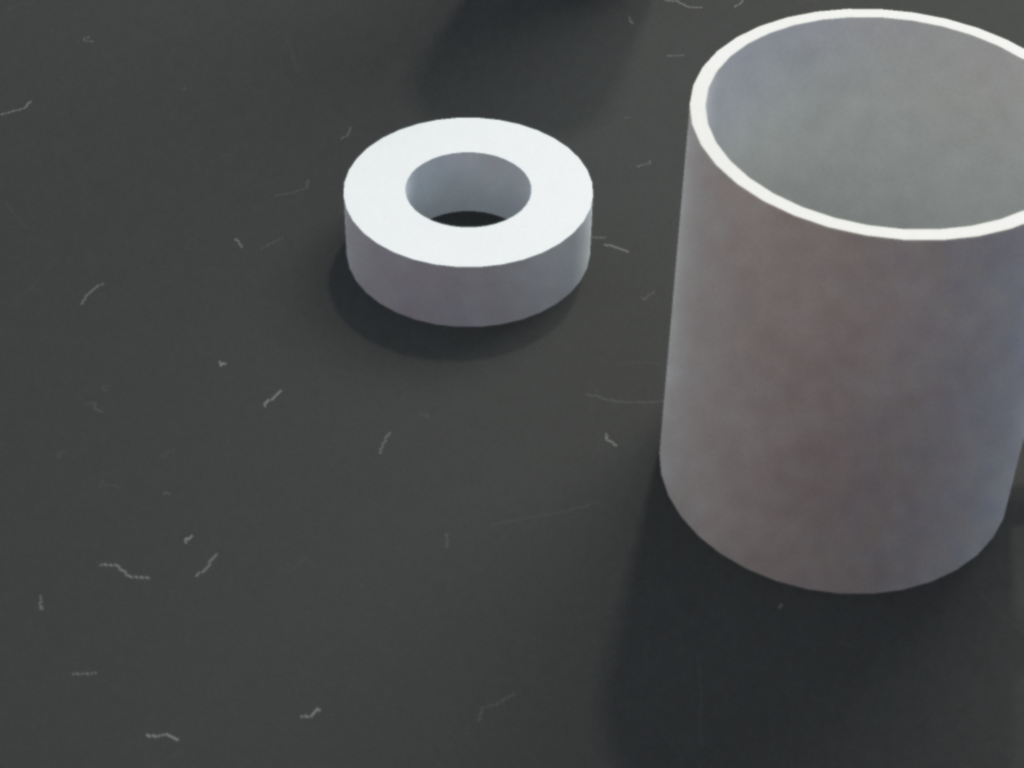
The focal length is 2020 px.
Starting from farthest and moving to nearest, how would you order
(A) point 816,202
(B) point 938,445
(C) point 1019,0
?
(C) point 1019,0 → (A) point 816,202 → (B) point 938,445

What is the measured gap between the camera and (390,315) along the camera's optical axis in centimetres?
50.2

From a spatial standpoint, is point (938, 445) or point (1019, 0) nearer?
point (938, 445)

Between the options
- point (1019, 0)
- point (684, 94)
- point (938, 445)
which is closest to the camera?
point (938, 445)

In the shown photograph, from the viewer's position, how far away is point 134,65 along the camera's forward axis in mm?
584

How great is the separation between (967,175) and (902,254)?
0.257ft

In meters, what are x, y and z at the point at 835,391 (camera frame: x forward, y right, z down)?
(0.398, 0.064, 0.001)

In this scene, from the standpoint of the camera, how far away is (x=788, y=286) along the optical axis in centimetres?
38.7

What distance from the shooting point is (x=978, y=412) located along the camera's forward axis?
0.41 m

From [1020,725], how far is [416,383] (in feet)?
0.53

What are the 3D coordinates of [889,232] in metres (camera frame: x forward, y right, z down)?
(0.372, 0.070, -0.028)

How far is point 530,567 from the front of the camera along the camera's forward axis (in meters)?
0.44

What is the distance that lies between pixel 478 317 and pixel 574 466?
54mm

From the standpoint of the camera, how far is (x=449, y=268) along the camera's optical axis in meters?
0.49

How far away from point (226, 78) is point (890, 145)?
21.4 cm

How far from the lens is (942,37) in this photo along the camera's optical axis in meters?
0.43

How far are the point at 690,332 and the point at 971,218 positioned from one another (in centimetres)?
7.5

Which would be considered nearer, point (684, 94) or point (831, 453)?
point (831, 453)

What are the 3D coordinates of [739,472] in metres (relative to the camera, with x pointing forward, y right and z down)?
(0.425, 0.048, 0.019)

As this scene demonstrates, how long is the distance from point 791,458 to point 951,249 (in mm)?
62

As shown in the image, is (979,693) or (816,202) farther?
(816,202)

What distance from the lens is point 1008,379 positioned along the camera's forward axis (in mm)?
406

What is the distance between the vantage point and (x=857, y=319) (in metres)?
0.39
